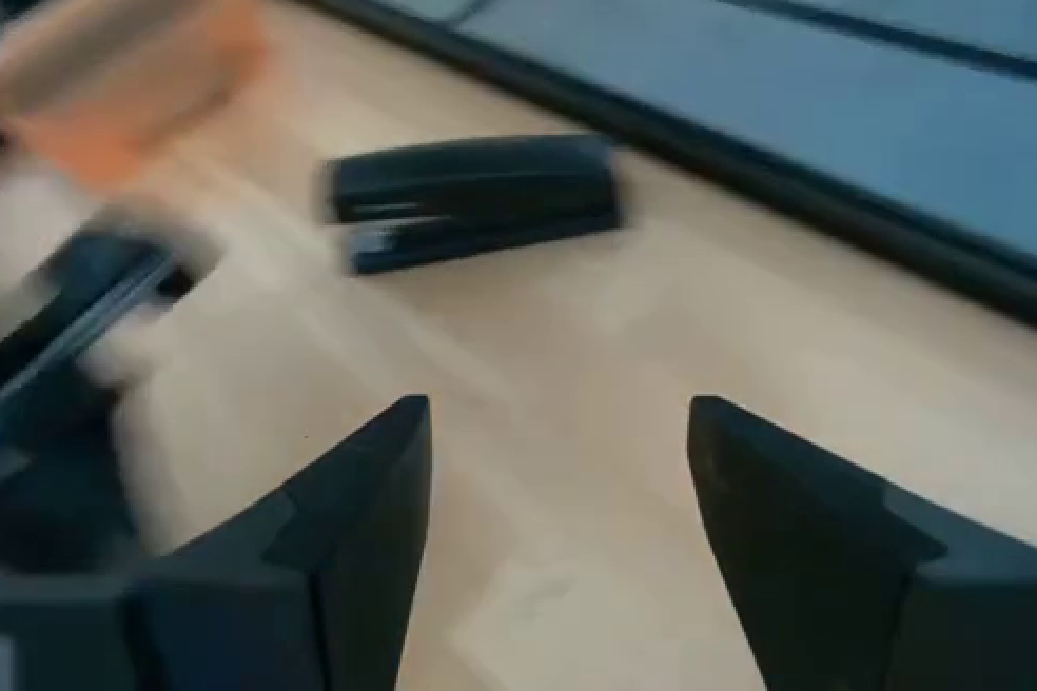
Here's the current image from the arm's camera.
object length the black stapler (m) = 0.137
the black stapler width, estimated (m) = 0.057
